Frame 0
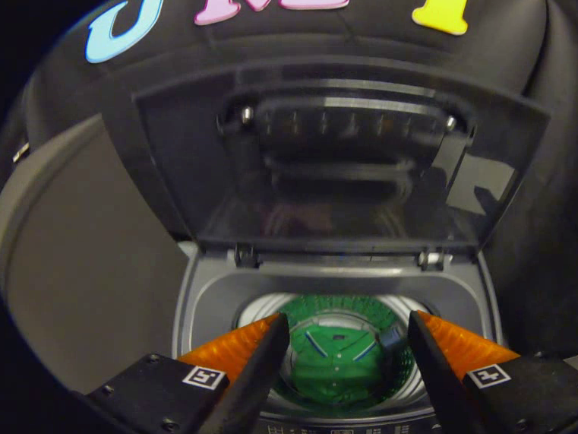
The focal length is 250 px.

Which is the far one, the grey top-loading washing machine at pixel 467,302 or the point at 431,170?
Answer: the grey top-loading washing machine at pixel 467,302
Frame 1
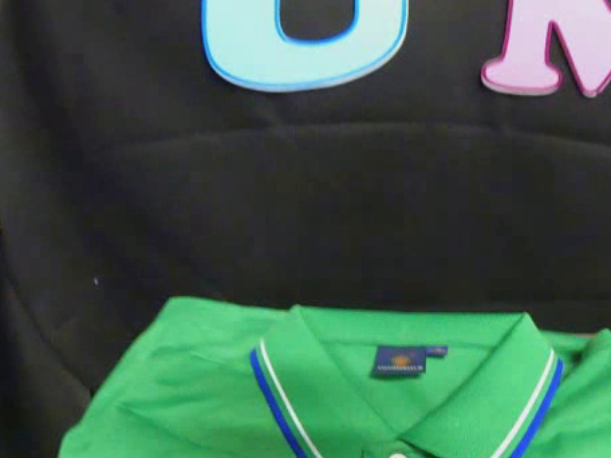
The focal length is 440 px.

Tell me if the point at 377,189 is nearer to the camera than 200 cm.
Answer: yes
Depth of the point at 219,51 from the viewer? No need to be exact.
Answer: about 58 cm
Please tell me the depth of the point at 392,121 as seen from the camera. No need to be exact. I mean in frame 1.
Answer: about 61 cm
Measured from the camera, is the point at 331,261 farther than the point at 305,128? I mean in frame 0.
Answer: yes
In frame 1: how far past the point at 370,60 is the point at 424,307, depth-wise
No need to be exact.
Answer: about 17 cm
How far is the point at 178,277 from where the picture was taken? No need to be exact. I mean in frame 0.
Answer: about 32 cm
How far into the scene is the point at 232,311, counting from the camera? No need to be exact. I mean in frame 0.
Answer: about 32 cm
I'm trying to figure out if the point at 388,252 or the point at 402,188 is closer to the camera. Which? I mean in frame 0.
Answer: the point at 402,188
